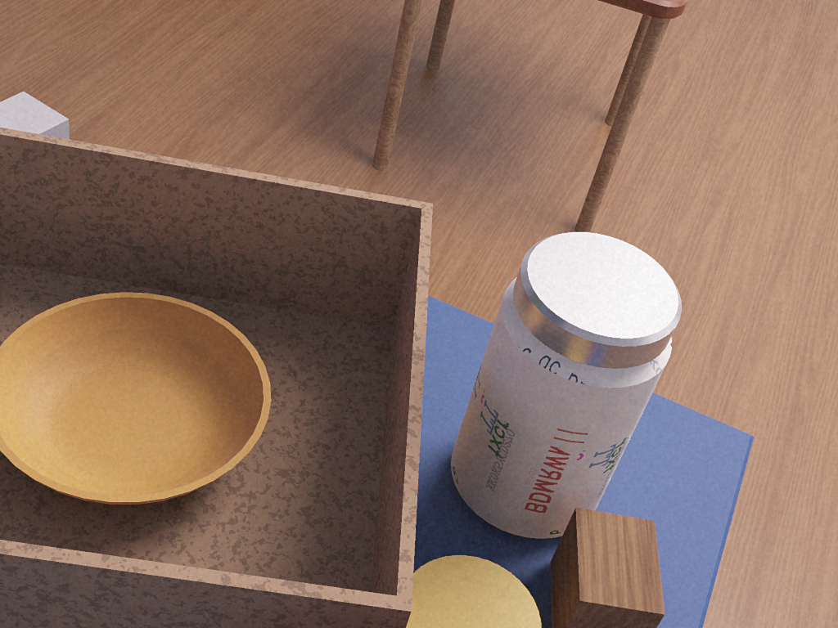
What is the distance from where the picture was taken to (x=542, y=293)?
1.301 ft

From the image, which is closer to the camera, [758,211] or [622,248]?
[622,248]

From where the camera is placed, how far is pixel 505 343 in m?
0.412

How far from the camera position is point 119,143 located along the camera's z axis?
1.968 m

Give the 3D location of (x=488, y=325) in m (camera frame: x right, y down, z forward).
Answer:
(0.033, 0.006, 0.552)

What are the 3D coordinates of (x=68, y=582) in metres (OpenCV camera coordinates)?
(-0.104, 0.080, 0.340)

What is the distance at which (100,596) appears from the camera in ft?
1.131

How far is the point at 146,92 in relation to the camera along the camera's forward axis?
2.090 metres

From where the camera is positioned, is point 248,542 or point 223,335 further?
point 223,335

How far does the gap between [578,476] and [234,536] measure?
0.133m

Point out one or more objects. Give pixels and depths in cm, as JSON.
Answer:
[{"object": "jar", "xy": [563, 381], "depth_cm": 39.8}]

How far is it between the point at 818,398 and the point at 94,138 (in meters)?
1.279

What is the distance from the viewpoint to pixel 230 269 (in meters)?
0.513

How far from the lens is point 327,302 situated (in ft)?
1.721

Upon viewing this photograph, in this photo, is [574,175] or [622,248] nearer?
[622,248]

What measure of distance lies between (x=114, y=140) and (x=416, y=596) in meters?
1.711

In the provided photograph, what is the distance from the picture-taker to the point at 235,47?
225.4 centimetres
